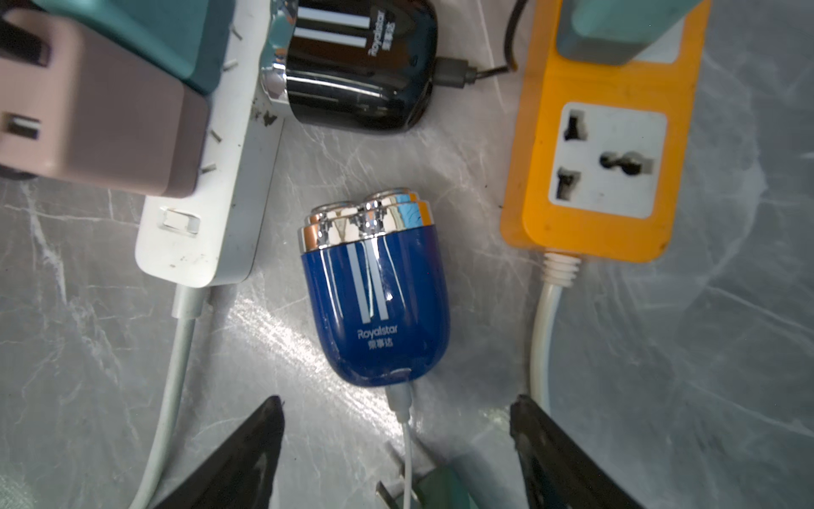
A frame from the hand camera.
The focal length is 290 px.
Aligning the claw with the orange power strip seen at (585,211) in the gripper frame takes 64 mm to the right and 54 mm up.
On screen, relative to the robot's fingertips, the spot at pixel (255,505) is lower.
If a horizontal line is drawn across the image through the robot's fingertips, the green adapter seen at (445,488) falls below it.
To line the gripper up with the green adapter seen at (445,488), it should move 20 mm to the right and 58 mm down.
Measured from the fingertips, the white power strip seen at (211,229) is 102 mm away.
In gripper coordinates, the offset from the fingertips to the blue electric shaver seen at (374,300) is 9 mm to the left, 25 mm up and 24 mm forward.
